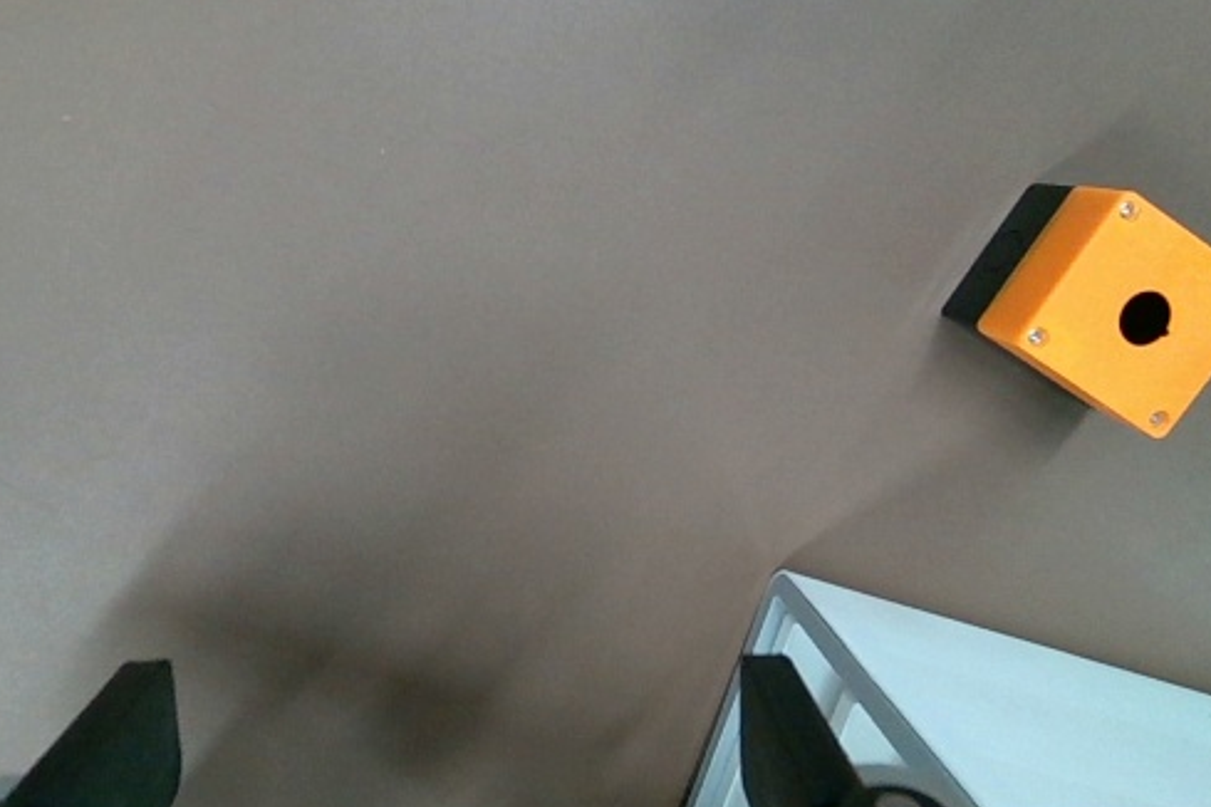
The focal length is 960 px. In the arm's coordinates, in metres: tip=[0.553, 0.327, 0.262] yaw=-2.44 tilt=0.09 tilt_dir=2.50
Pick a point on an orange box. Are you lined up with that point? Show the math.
Orange box: pixel (1125, 310)
Where the gripper would land: (478, 344)
Gap right in the picture ~ 0.255 m
Gap up in the picture ~ 0.019 m
Picture right, in the arm's axes = (cos(yaw), sin(yaw)) = (cos(-2.44), sin(-2.44)) = (-0.764, -0.645)
Picture up, in the arm's axes = (-sin(yaw), cos(yaw)) = (0.645, -0.764)
Move = gap right * picture right + gap up * picture up = 0.255 * (-0.764, -0.645) + 0.019 * (0.645, -0.764) = (-0.183, -0.179) m
New position = tip + move = (0.553, 0.327) + (-0.183, -0.179) = (0.370, 0.148) m
Distance to move = sqrt((-0.183)**2 + (-0.179)**2) = 0.256 m
Lined up (within 0.02 m)? 0.256 >= 0.02, so no
